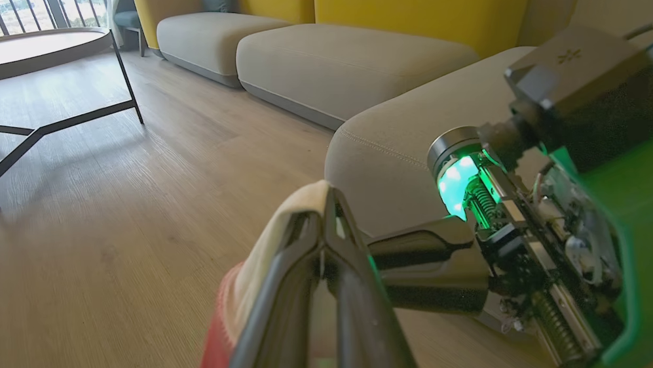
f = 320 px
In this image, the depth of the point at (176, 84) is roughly 2.04 m.
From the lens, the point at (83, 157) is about 1.34 m away.
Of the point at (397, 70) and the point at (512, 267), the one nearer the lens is the point at (512, 267).
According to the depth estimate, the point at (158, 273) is 0.84 m from the camera.
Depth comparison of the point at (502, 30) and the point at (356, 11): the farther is the point at (356, 11).
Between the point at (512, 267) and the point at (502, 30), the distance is 1.48 m.
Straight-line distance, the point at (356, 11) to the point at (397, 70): 0.81 m.
